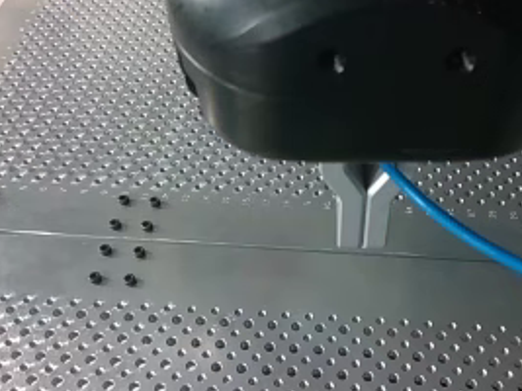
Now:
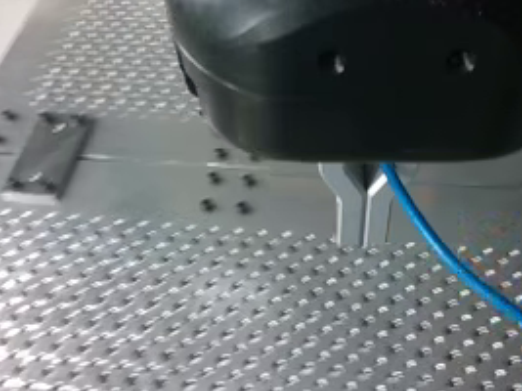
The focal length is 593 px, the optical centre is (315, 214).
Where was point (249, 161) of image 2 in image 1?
[143, 232]
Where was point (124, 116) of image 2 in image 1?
[24, 188]
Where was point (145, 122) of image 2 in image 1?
[45, 194]
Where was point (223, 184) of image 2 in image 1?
[115, 257]
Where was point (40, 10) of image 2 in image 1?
out of view
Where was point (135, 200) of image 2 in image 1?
[28, 273]
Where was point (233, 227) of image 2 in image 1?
[122, 300]
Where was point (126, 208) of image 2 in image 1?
[17, 281]
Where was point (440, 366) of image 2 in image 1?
out of view
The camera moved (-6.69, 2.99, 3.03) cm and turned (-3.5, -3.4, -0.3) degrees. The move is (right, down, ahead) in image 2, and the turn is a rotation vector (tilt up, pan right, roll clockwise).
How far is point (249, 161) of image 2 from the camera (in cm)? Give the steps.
In image 1: (143, 232)
Lens distortion: small
Without the rotation = (143, 232) rotated by (3.5, 3.4, 0.3) degrees = (181, 195)
Shift in x = 181 - 249 = -68 px
Pixels from centre = 181 - 315 = -134 px
Depth = (focal length × move right - pixels from centre × move ahead) / shift = (593 × (-6.69) - (-134) × 3.03) / (-68) = (-3967.17 - (-406.02)) / (-68) = -3561.15 / (-68) = 52.4 cm
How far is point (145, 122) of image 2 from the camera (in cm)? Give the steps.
In image 1: (45, 194)
Lens distortion: small
Without the rotation = (45, 194) rotated by (3.5, 3.4, 0.3) degrees = (86, 157)
Shift in x = 86 - 145 = -59 px
Pixels from centre = 86 - 315 = -229 px
Depth = (focal length × move right - pixels from centre × move ahead) / shift = (593 × (-6.69) - (-229) × 3.03) / (-59) = (-3967.17 - (-693.87)) / (-59) = -3273.3 / (-59) = 55.5 cm
